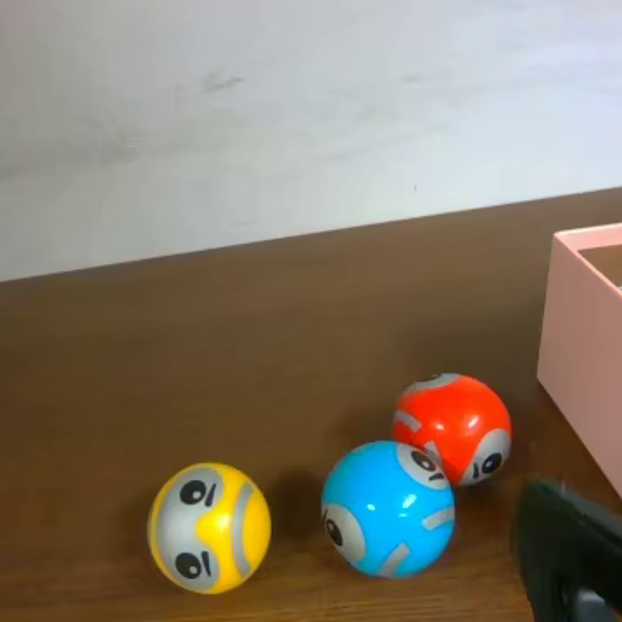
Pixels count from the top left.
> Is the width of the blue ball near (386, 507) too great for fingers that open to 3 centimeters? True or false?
true
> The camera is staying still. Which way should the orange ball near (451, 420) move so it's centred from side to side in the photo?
left
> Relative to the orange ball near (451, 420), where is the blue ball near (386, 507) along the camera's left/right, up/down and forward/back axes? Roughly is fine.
left by 4 centimeters / down by 3 centimeters / back by 4 centimeters
